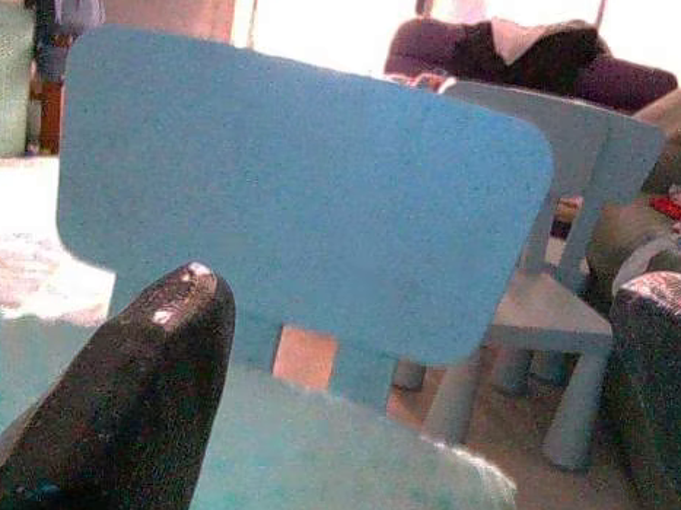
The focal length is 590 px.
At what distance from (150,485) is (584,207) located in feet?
4.443

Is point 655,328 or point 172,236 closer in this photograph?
point 655,328

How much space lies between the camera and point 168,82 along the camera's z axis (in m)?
0.456

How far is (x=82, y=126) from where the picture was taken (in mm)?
475

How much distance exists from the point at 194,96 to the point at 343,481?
30.5cm

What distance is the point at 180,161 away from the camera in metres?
0.461

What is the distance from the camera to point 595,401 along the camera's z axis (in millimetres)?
1081

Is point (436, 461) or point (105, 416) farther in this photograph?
point (436, 461)

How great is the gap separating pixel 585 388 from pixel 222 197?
2.886 feet

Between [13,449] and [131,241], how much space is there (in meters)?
0.429

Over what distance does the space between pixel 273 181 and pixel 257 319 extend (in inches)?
4.26

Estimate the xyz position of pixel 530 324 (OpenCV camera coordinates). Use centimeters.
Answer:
(32.6, 12.0, 100.0)

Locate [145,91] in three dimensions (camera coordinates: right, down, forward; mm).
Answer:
(-149, -125, 461)

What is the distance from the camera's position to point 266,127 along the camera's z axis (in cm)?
44.4

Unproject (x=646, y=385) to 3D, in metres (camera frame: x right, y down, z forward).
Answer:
(0.049, 0.021, 0.092)

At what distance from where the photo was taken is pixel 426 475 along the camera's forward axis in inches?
12.36

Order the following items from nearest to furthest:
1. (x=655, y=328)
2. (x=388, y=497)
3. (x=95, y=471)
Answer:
(x=95, y=471) → (x=655, y=328) → (x=388, y=497)

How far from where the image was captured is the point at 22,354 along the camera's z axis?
1.101 feet

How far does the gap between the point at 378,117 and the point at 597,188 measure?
0.994 metres

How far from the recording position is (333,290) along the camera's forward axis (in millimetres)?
448

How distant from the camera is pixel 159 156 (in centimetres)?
46.4

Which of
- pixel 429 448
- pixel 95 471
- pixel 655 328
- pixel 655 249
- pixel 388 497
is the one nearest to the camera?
pixel 95 471

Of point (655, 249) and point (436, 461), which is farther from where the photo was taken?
point (655, 249)
